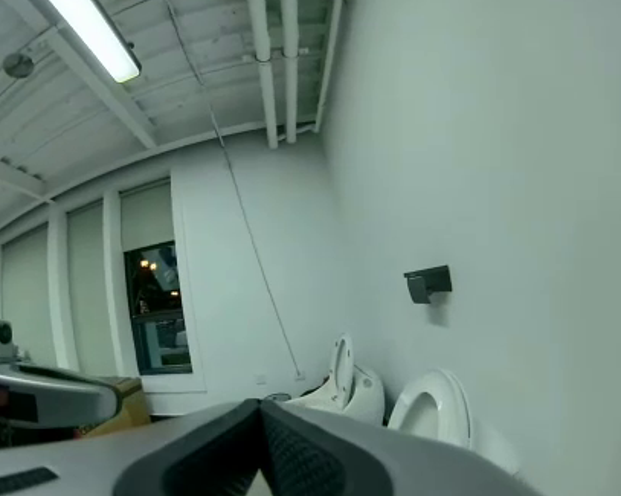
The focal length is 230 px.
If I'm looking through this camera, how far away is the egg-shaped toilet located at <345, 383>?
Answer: 1075 mm
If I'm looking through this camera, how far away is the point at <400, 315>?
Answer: 1275 mm
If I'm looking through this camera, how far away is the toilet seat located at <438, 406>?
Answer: 460 mm
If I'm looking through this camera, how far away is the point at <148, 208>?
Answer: 2173 mm
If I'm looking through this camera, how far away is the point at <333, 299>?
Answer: 1980 mm
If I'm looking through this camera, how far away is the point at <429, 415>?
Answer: 527 mm
